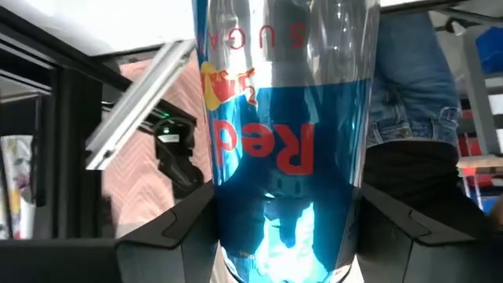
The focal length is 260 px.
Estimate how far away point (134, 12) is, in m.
0.19
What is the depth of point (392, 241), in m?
0.07
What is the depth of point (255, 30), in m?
0.06
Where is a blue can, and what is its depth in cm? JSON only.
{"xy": [287, 49], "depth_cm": 5.7}
